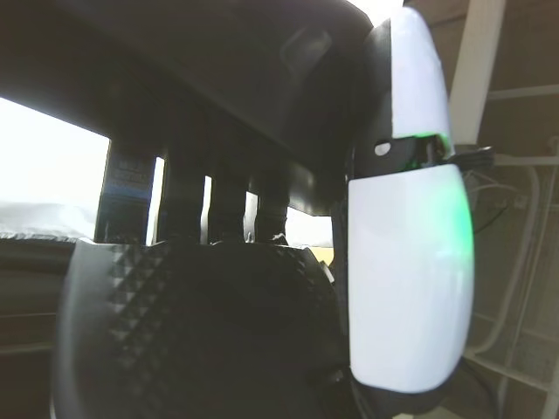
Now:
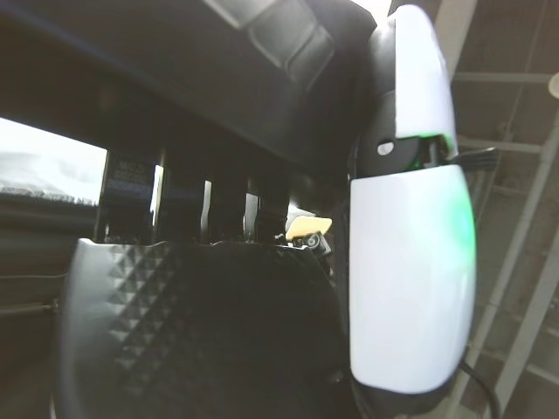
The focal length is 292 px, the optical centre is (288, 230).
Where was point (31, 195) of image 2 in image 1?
[56, 240]
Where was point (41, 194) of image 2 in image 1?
[65, 238]
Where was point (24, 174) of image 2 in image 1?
[51, 221]
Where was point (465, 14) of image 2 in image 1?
[491, 36]
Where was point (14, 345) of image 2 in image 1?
[49, 379]
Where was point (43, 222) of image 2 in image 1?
[67, 263]
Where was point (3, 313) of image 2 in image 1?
[41, 349]
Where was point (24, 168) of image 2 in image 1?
[51, 216]
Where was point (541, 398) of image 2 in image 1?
out of view
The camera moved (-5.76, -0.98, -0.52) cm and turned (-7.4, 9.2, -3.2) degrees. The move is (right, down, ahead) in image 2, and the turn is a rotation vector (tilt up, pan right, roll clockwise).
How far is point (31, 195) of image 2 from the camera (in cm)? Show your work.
Match in image 1: (56, 240)
Lens distortion: too large to triangulate
Depth by eye ≈ 29.4 cm
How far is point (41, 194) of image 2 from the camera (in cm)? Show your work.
Match in image 1: (65, 238)
Lens distortion: too large to triangulate
Depth by eye ≈ 30.1 cm
